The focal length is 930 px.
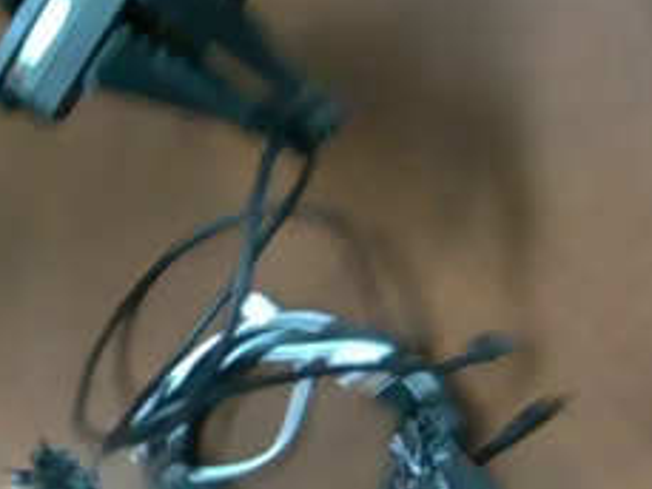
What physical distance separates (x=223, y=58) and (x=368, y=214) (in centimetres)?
19.5

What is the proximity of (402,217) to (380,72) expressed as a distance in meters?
0.098

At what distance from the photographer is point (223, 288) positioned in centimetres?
45.6

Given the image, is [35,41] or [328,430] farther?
[328,430]

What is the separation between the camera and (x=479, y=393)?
418mm

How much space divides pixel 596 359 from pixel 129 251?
23.0 cm

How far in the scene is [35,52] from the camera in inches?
10.91

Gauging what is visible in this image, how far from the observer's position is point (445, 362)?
1.391 feet

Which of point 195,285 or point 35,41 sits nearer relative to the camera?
point 35,41

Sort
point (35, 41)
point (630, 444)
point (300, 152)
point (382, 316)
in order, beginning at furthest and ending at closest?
point (382, 316) → point (630, 444) → point (300, 152) → point (35, 41)

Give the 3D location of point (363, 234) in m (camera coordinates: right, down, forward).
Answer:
(0.017, -0.005, 0.466)

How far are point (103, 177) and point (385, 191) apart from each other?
154mm

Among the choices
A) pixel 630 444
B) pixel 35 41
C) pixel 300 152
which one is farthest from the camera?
pixel 630 444

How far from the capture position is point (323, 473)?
40.4cm

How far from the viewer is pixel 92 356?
0.442m

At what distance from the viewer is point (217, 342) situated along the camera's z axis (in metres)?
0.431

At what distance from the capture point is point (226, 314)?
44.7cm

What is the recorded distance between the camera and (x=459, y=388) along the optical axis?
1.378ft

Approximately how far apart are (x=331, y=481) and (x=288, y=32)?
0.268 m

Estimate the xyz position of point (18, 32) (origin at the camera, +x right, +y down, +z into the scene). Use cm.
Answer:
(-9.5, -6.6, 27.6)

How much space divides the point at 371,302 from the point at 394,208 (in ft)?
0.178

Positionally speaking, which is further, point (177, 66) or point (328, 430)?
point (328, 430)

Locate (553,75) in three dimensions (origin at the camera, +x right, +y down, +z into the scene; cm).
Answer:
(12.1, -9.2, 50.8)
